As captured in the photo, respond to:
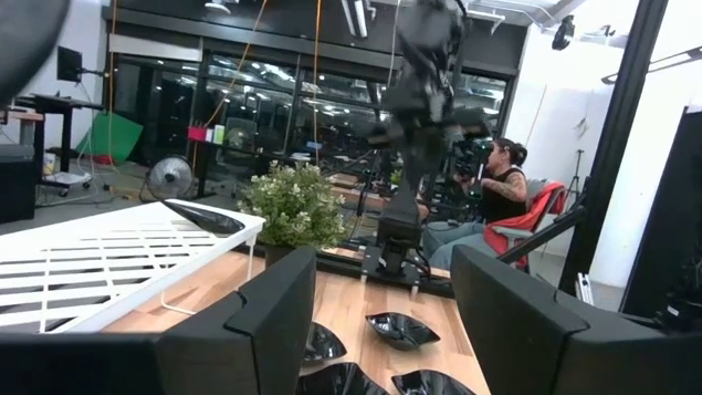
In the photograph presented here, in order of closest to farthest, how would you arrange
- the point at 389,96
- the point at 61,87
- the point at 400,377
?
the point at 400,377, the point at 389,96, the point at 61,87

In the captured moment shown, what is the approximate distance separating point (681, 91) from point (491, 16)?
1.96m

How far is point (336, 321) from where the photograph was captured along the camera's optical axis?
569 mm

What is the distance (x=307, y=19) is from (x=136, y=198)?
269.7cm

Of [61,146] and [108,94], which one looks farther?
[108,94]

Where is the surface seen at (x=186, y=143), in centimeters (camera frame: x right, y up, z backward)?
(-203.3, 66.8, -442.5)

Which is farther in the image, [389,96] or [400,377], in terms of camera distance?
[389,96]

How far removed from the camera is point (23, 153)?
279.2 cm

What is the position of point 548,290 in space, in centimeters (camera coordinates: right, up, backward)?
(4.2, -1.9, -7.4)

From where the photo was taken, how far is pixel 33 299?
0.747 feet

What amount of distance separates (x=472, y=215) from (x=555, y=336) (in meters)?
2.71

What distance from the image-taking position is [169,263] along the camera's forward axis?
0.32 meters

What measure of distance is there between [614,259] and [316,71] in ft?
11.88

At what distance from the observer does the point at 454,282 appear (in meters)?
0.10

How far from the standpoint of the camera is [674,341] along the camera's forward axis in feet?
0.13

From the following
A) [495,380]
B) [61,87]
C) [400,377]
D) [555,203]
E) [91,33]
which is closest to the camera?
[495,380]

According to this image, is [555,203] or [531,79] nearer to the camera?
[555,203]

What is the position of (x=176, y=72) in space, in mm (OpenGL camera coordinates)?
(-2119, 1515, -4348)

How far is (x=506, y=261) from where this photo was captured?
2.419ft

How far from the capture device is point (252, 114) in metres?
4.29

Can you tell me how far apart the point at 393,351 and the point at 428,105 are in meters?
0.35

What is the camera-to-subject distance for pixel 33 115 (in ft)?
9.53

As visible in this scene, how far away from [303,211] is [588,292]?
0.57 metres
